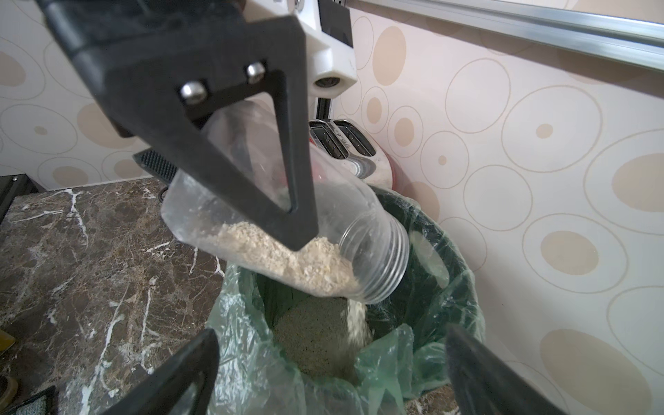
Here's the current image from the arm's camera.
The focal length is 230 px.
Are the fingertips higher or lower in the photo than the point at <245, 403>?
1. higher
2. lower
1. higher

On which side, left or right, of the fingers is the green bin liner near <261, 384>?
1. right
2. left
2. left

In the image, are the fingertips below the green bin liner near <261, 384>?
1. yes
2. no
2. no

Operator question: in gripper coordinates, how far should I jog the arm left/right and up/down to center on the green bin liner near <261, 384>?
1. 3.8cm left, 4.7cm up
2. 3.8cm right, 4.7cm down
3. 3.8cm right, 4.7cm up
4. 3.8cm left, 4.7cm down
4. 3.8cm left, 4.7cm down

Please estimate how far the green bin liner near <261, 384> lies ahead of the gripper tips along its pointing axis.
0.8cm

